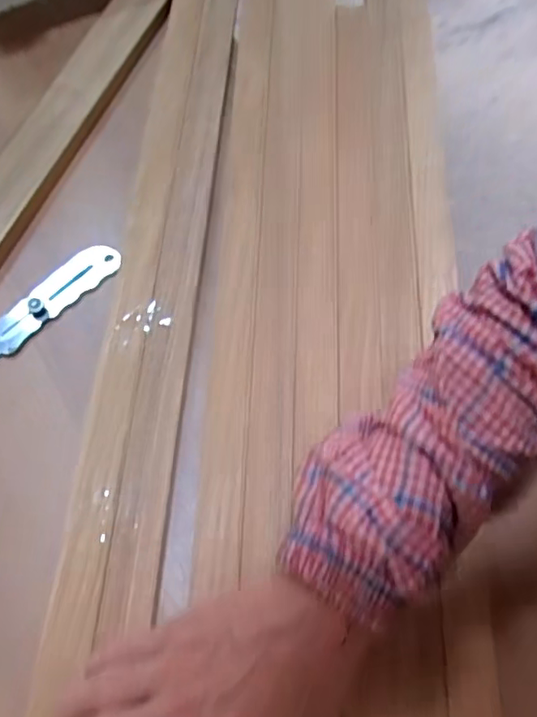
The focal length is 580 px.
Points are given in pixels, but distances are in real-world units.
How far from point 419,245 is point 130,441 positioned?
27.9 centimetres

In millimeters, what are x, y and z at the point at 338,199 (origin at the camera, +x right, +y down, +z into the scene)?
(61, -138, 511)

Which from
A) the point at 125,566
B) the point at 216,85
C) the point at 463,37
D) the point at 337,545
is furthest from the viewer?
the point at 463,37

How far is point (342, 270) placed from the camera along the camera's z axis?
47.9 cm

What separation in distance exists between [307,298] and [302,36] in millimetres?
316

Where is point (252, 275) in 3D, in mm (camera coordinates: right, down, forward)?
(-13, -66, 469)

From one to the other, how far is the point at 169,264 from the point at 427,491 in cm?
26.6

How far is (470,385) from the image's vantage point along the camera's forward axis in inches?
12.57

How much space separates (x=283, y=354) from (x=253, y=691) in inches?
8.95

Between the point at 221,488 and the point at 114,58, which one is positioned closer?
the point at 221,488

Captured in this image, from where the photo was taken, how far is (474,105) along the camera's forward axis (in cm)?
152.8

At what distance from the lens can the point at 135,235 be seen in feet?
1.541

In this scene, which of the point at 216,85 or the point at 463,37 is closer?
the point at 216,85

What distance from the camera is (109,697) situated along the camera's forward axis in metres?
0.314

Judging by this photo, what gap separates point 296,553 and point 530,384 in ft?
0.504

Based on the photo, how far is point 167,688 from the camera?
1.007ft

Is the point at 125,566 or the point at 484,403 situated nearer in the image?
the point at 484,403

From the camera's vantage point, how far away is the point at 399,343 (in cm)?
44.4

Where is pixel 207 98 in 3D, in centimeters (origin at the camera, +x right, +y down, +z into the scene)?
(-5.6, -23.6, 53.1)

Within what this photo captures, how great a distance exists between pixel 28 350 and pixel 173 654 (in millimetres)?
250

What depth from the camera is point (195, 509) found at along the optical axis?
1.268 feet

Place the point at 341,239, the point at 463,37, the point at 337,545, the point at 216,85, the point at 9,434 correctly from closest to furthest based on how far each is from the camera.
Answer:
the point at 337,545 < the point at 9,434 < the point at 341,239 < the point at 216,85 < the point at 463,37

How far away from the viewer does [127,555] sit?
0.373m
